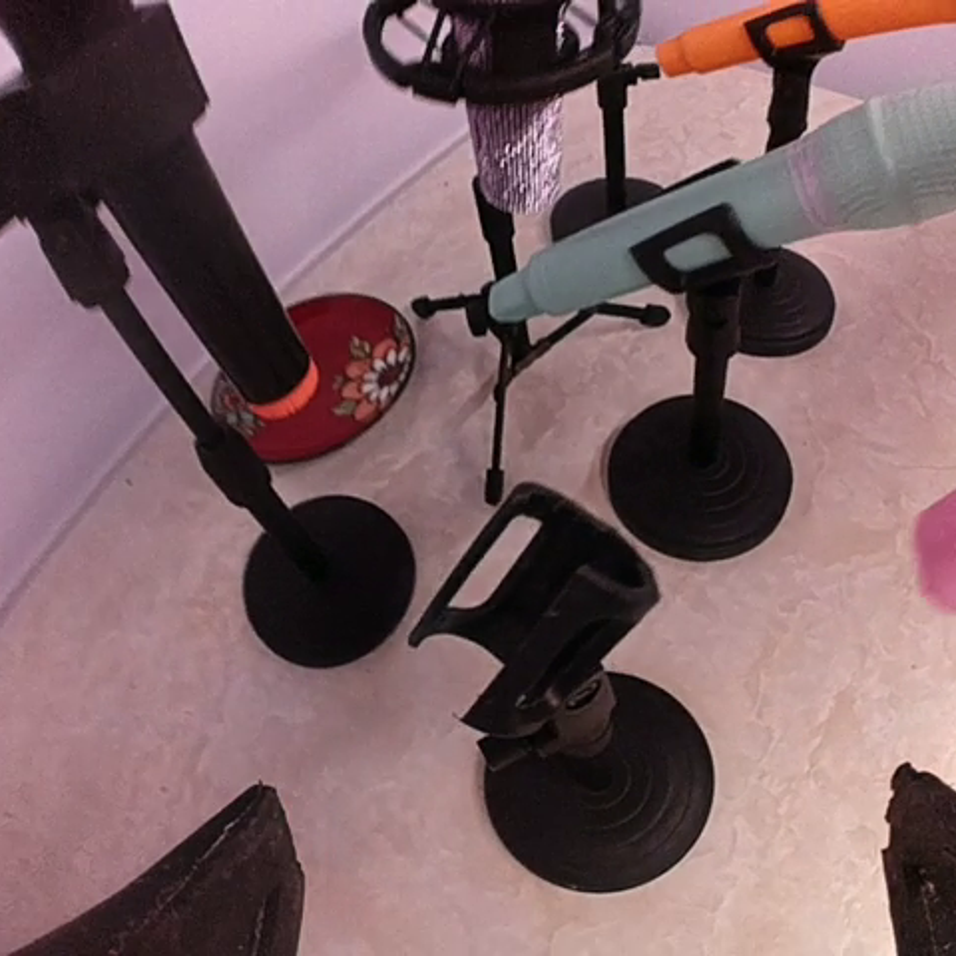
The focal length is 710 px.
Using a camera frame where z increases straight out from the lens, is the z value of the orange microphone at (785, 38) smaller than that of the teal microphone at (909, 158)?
No.
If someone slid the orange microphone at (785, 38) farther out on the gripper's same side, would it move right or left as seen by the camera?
Right.
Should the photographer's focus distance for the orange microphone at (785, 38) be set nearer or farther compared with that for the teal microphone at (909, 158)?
Farther.
